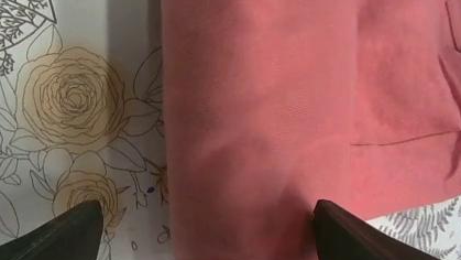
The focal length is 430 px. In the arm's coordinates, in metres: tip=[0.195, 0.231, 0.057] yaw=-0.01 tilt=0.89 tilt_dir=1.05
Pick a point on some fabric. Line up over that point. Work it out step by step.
Fabric: pixel (331, 47)
Going straight down, the gripper lands at: (206, 210)
Offset right in the image ≈ 0.037 m
Offset up in the image ≈ 0.054 m
Image right, in the arm's axes = (cos(yaw), sin(yaw)) = (cos(-0.01), sin(-0.01)) = (1.000, -0.010)
Image up, in the arm's axes = (-sin(yaw), cos(yaw)) = (0.010, 1.000)
Move = offset right × image right + offset up × image up = 0.037 × (1.000, -0.010) + 0.054 × (0.010, 1.000) = (0.038, 0.054) m
Goal = tip + move = (0.195, 0.231) + (0.038, 0.054) = (0.233, 0.285) m
Distance to move = √(0.038² + 0.054²) = 0.066 m
Lined up to begin with (within 0.02 m)? 0.066 ≥ 0.02, so no
